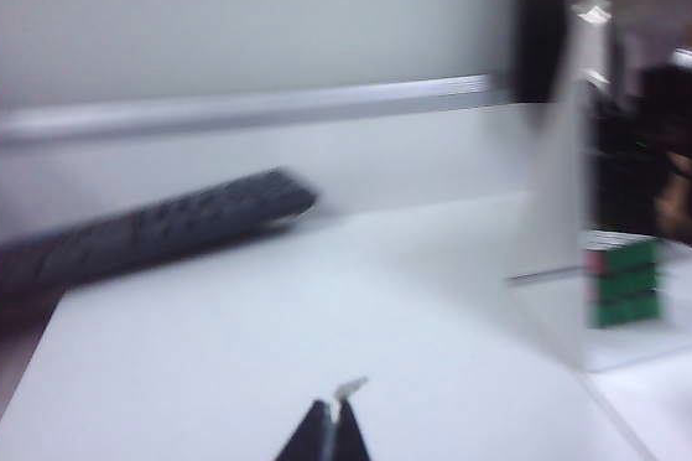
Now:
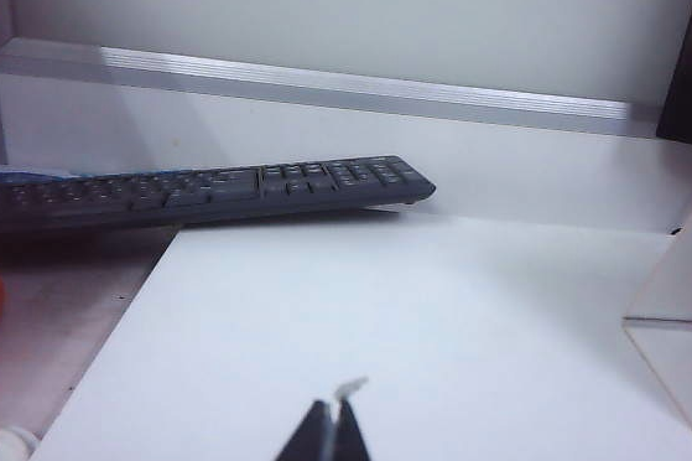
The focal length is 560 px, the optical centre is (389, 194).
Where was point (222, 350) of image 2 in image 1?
[122, 412]
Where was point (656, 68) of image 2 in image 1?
[502, 39]
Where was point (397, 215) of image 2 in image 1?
[288, 227]
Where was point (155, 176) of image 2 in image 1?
[25, 248]
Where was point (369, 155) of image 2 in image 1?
[249, 174]
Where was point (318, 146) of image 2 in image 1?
[196, 175]
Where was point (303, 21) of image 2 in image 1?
[151, 53]
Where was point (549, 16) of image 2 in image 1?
[394, 7]
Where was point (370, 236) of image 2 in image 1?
[263, 256]
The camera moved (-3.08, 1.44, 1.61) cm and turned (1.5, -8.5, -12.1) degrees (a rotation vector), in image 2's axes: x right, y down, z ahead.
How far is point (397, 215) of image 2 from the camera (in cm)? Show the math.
Match in image 1: (288, 227)
Lens distortion: small
With the camera's turn undone = (288, 227) rotated by (-1.5, 8.5, 12.1) degrees = (365, 228)
Disparity in x = 365 - 397 = -32 px
Pixels from centre = 365 - 389 = -24 px
Depth = (focal length · move right - pixels from centre · move ahead) / disparity = (560 · (-3.08) - (-24) · 1.61) / (-32) = (-1724.8 - (-38.64)) / (-32) = -1686.16 / (-32) = 52.7 cm
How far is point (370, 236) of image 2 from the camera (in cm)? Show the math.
Match in image 1: (263, 256)
Lens distortion: small
With the camera's turn undone = (263, 256) rotated by (-1.5, 8.5, 12.1) degrees = (336, 251)
Disparity in x = 336 - 370 = -34 px
Pixels from centre = 336 - 389 = -53 px
Depth = (focal length · move right - pixels from centre · move ahead) / disparity = (560 · (-3.08) - (-53) · 1.61) / (-34) = (-1724.8 - (-85.33)) / (-34) = -1639.47 / (-34) = 48.2 cm
